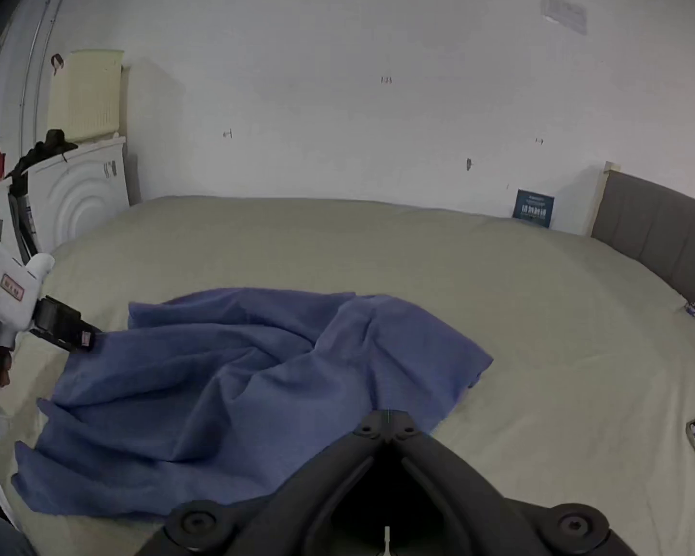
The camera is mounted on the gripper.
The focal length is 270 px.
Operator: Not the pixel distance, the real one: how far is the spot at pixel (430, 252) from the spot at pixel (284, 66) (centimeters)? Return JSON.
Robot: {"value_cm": 92.3}
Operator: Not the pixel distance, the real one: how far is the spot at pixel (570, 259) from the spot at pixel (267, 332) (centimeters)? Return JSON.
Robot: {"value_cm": 74.0}
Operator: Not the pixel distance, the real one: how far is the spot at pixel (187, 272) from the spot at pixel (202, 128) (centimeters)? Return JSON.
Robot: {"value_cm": 91.5}
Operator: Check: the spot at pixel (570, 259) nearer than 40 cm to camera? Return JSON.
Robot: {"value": false}
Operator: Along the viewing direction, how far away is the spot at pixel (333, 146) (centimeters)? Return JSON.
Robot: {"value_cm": 96.8}
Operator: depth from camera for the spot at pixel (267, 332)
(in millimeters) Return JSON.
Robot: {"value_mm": 256}
